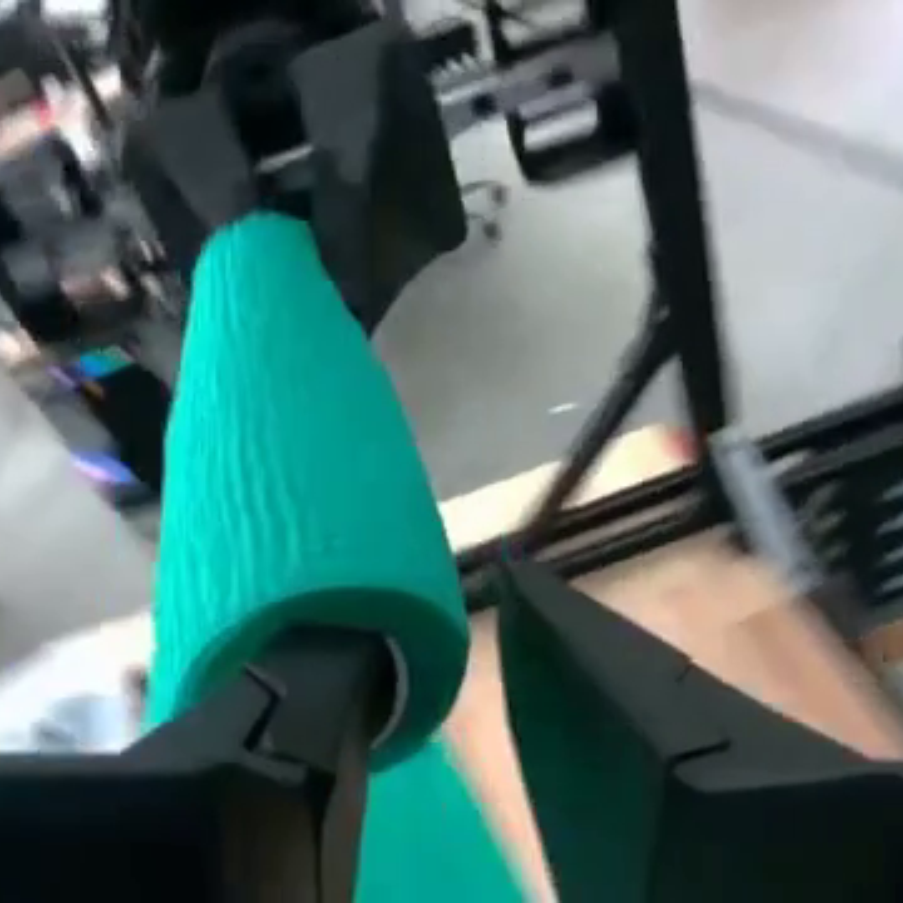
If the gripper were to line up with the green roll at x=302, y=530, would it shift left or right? left
